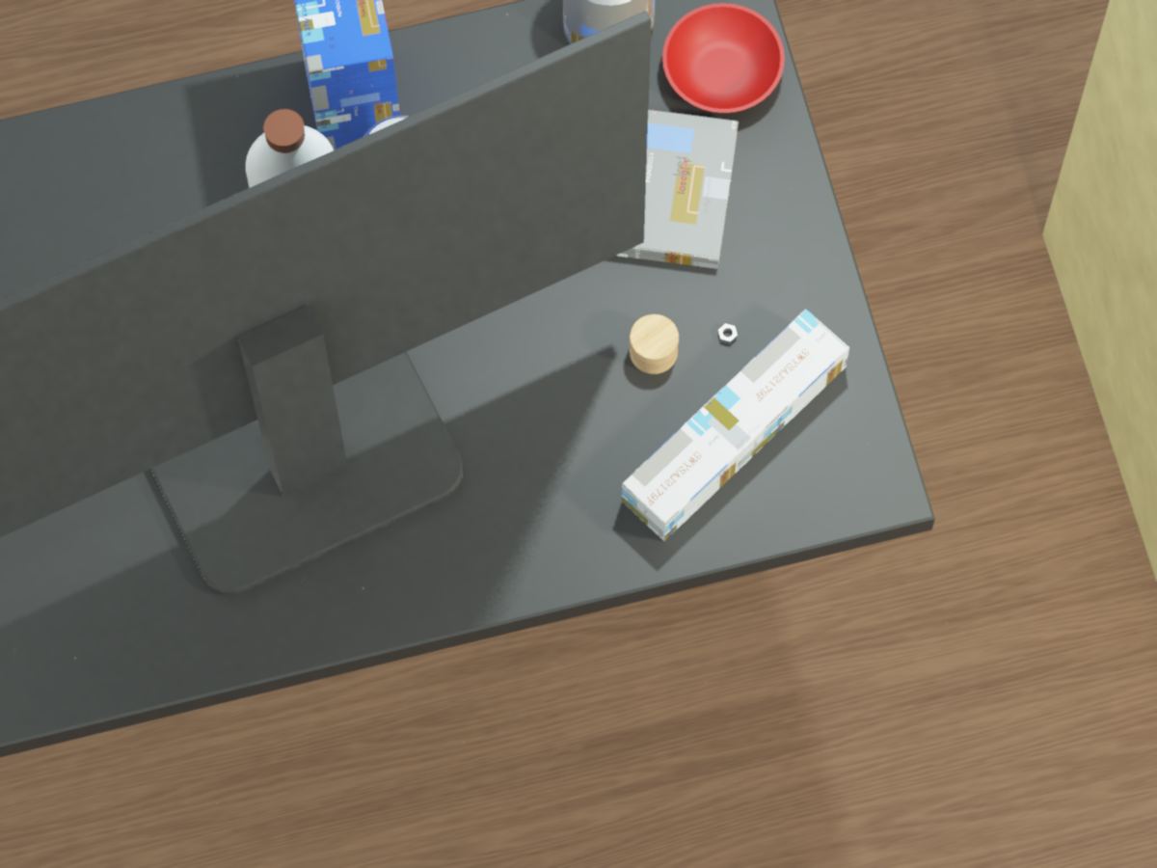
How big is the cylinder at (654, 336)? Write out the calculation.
True span ≈ 4.6 cm
Opposite edges: (654, 314), (654, 373)
Apparent span = 373 - 314 = 59 px
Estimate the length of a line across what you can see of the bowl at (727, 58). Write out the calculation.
True span ≈ 9.7 cm
Opposite edges: (662, 58), (783, 58)
Apparent span = 783 - 662 = 121 px
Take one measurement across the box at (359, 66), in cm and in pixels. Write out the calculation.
True span ≈ 6.5 cm
Opposite edges: (308, 76), (392, 60)
Apparent span = √((392 - 308)² + (76 - 60)²) = 86 px
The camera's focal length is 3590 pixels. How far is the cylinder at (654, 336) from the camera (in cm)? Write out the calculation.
Depth = focal length · true span / apparent span = 3590 · 4.6 / 59 = 279.9 cm
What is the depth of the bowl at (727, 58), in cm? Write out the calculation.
Depth = focal length · true span / apparent span = 3590 · 9.7 / 121 = 287.8 cm
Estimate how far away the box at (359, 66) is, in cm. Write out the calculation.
Depth = focal length · true span / apparent span = 3590 · 6.5 / 86 = 271.3 cm
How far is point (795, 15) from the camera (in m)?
3.828
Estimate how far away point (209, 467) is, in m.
2.784
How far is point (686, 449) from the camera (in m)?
2.754
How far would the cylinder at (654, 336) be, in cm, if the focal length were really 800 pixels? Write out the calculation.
Depth = focal length · true span / apparent span = 800 · 4.6 / 59 = 62.4 cm
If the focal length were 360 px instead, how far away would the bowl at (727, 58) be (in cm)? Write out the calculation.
Depth = focal length · true span / apparent span = 360 · 9.7 / 121 = 28.9 cm
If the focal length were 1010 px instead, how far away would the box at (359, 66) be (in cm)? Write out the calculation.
Depth = focal length · true span / apparent span = 1010 · 6.5 / 86 = 76.3 cm
